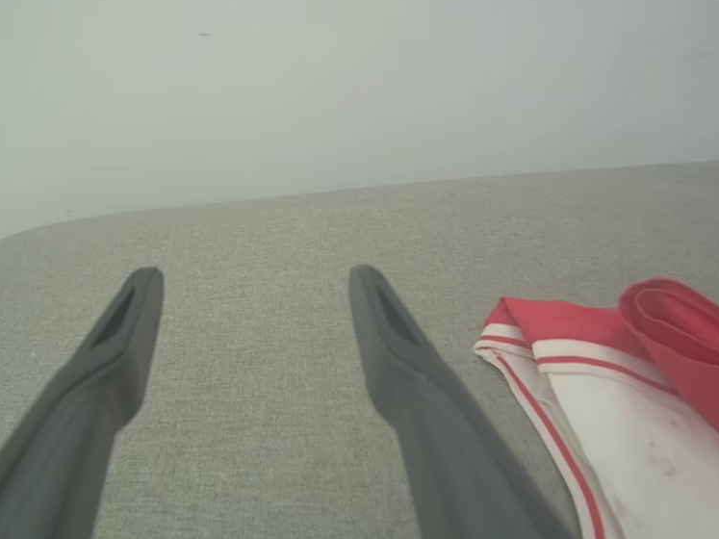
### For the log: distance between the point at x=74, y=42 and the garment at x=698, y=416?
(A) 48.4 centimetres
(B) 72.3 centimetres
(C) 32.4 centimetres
(B) 72.3 centimetres

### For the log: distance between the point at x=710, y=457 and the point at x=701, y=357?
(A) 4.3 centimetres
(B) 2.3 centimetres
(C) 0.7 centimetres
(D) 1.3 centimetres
(A) 4.3 centimetres

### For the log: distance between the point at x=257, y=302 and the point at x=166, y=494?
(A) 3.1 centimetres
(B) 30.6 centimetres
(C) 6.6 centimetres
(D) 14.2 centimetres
(D) 14.2 centimetres

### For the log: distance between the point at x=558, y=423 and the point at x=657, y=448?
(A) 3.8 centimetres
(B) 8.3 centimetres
(A) 3.8 centimetres

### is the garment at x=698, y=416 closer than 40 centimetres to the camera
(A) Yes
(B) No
(A) Yes

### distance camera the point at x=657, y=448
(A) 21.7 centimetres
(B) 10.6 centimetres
(A) 21.7 centimetres

